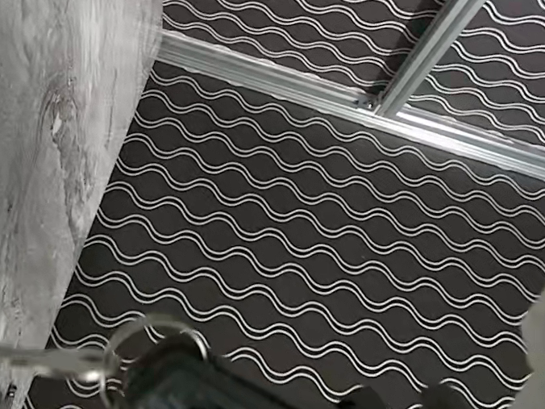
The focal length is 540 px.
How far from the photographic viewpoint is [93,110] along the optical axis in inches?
21.90

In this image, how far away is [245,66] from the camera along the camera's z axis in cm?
89.5

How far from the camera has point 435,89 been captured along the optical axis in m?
0.867

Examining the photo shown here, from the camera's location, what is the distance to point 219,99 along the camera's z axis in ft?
2.942

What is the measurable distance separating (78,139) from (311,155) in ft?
1.456

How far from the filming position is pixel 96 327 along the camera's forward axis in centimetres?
74.1

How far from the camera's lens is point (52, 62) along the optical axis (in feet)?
1.323

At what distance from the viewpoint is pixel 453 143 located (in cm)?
94.1

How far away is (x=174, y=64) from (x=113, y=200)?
249mm

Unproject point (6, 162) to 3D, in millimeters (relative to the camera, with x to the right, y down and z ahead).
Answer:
(-196, -30, 378)

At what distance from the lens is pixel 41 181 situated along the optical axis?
46.7 cm

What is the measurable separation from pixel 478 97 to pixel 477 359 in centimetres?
35.7

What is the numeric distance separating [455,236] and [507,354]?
0.539ft

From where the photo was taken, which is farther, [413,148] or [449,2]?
[413,148]

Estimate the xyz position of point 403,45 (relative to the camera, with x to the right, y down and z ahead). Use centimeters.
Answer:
(19.2, -22.6, 80.3)

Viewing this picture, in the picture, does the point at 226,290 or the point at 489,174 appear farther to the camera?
the point at 489,174

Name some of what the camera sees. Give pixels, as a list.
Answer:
- small silver key [32,356]

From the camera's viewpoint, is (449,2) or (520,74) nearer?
(449,2)
